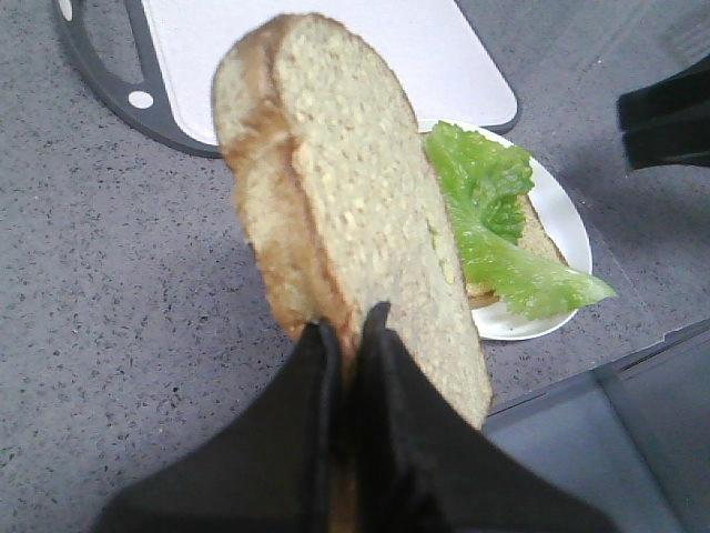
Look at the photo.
Seen from the camera, the spot at (168,192) lies further off than the spot at (382,468) by about 25.5 cm.
Seen from the camera, the spot at (350,225) lies further off than the spot at (243,458) by about 5.7 cm.
The camera's distance to the spot at (313,195) comes out to 11.6 cm.
The spot at (317,253) appears at a camera distance of 11.5 cm.
The depth at the spot at (323,218) is 11.7 cm.
The distance from the spot at (317,253) to the spot at (313,195) is 1.2 cm.
